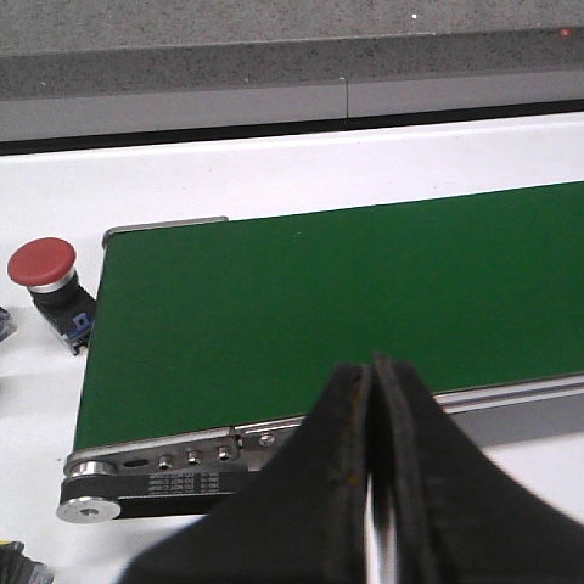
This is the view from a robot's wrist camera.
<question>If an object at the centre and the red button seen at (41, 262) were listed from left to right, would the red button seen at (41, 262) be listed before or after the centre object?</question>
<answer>before</answer>
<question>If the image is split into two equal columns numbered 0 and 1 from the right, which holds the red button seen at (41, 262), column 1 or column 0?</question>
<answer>column 1</answer>
